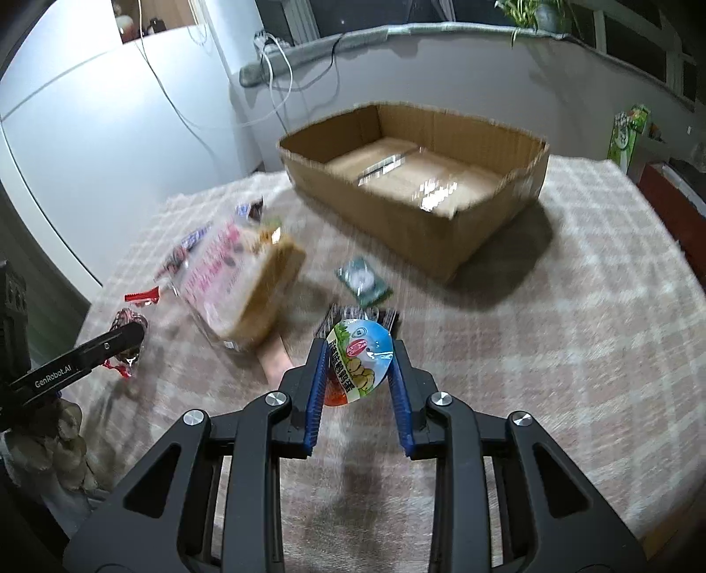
How far is the spot at pixel [555, 127] located from the spot at pixel [521, 118] (centimetres)? Leave out the unit. 11.1
The spot at pixel [396, 143] is less than 21 centimeters from camera, true? Return a boolean. False
Check: the spot at pixel [556, 225] nearer than 50 centimeters to camera? Return a boolean. True
Identify whichever of the spot at pixel [521, 118] and the spot at pixel [371, 318] lies farther from the camera. spot at pixel [521, 118]
Depth order question: does the spot at pixel [522, 199] come after the spot at pixel [316, 77] going away from the camera? Return a boolean. False
What's the range from the camera to the spot at pixel [555, 127] (centimetres)? Leave out the unit. 49.2
For the log: distance between the spot at pixel [396, 143] and the spot at pixel [316, 77] (centimetres)? Leave out the unit. 42.4
